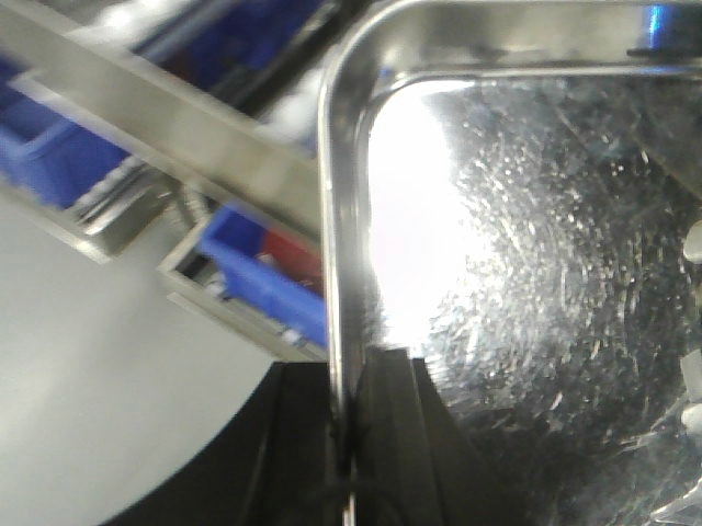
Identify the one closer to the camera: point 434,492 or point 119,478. Point 434,492.
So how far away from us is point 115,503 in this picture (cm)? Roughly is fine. 104cm.
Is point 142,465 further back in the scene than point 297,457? Yes.
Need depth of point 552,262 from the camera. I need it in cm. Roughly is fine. 14cm.
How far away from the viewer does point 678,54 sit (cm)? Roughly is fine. 15cm.
